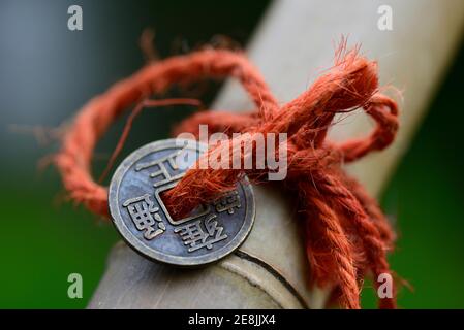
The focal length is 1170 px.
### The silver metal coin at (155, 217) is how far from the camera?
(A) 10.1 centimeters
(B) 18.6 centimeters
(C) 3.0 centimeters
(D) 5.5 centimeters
B

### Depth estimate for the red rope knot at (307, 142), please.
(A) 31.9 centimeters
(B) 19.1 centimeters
B

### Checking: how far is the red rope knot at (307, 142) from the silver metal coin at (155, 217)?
2.8 centimeters.

